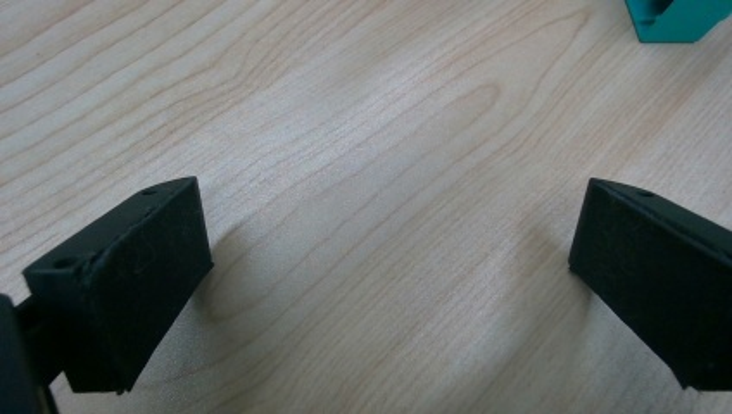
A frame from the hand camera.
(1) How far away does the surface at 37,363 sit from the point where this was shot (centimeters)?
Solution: 4.7 cm or so.
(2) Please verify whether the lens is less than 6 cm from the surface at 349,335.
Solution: Nope.
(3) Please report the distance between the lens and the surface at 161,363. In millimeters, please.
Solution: Approximately 86 mm.
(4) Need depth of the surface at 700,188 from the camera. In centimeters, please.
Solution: Approximately 10.3 cm.
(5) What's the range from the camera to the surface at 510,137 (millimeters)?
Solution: Close to 109 mm.
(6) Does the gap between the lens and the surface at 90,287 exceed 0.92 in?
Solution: Yep.
